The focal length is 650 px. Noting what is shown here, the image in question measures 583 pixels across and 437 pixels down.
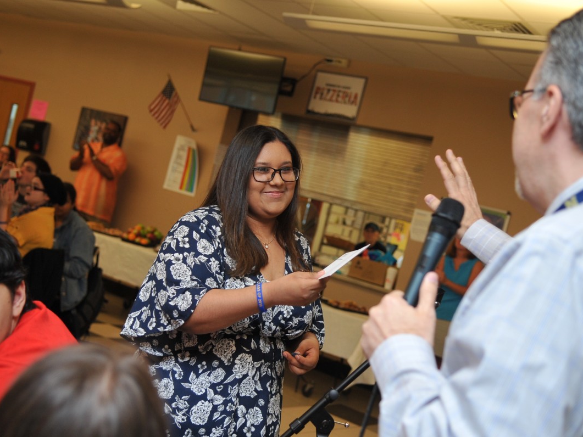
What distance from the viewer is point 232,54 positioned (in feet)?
25.2

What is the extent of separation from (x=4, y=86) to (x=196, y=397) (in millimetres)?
9938

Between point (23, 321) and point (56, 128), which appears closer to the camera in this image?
point (23, 321)

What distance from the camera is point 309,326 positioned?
2.16 meters

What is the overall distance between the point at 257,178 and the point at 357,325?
3541 mm

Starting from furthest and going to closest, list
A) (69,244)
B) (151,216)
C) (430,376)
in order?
(151,216), (69,244), (430,376)

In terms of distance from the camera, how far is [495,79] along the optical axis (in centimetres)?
661

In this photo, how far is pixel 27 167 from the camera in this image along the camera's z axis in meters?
5.64

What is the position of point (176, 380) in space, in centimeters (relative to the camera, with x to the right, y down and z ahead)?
(-33, 46, 186)

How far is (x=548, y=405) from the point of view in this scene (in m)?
0.77

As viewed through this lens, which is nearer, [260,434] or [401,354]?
[401,354]

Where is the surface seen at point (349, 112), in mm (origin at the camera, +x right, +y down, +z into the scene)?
(658, -1201, 7393)

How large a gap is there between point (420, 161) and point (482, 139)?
0.71 m

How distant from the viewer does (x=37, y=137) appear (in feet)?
31.0

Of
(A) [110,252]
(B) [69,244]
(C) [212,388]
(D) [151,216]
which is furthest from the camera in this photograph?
(D) [151,216]

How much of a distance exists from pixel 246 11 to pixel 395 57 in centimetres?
159

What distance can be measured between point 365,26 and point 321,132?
8.68 feet

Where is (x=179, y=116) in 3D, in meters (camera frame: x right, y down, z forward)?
(-1.46, -1.34, 8.54)

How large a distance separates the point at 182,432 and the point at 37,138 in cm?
850

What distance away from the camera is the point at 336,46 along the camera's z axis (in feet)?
22.5

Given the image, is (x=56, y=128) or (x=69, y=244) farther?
(x=56, y=128)

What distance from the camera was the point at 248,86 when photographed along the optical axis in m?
7.57

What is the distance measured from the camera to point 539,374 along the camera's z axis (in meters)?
0.78
